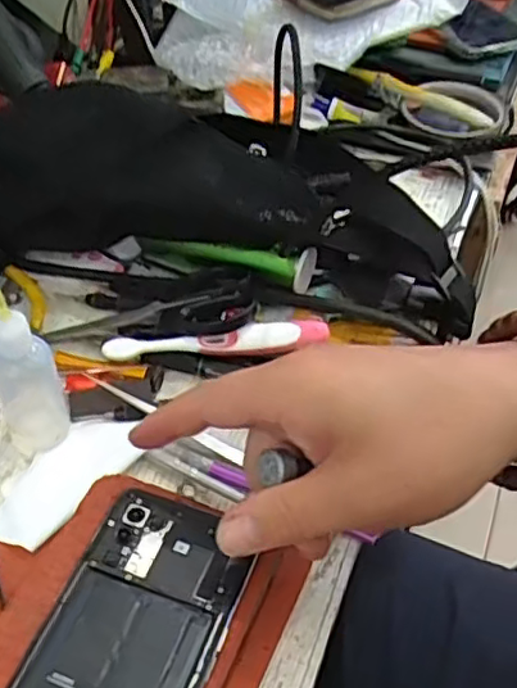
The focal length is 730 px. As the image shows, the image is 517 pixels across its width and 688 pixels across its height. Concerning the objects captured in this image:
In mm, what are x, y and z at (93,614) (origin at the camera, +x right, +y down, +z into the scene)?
(-69, 113, 293)

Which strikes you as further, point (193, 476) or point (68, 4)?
point (68, 4)

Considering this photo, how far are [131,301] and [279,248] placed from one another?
4.11 inches

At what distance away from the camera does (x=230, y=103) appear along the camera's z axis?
643mm

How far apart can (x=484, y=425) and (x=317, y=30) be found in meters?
0.471

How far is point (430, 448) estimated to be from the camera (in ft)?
0.899

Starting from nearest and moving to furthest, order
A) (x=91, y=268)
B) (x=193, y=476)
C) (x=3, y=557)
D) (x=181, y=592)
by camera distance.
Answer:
(x=181, y=592), (x=3, y=557), (x=193, y=476), (x=91, y=268)

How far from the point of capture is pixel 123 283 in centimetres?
50.8

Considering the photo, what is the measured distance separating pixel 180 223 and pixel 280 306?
86 mm

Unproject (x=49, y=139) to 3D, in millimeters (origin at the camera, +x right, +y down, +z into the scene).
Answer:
(-138, -134, 485)

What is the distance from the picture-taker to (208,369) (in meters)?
0.445

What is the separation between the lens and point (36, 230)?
49.4 cm

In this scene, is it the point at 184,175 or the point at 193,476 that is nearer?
the point at 193,476

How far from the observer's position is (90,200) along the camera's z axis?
49.4cm

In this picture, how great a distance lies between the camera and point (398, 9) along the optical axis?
26.97 inches

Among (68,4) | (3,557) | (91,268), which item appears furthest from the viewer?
(68,4)

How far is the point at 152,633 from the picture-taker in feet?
0.950

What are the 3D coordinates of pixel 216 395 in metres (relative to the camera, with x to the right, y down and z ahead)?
(-0.018, 0.022, 0.300)

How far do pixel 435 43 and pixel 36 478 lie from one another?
59.7 cm

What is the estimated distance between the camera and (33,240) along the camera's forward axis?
1.648 feet

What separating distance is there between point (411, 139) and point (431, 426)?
43.0cm

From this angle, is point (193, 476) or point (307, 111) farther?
point (307, 111)

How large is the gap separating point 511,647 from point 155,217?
0.377 meters
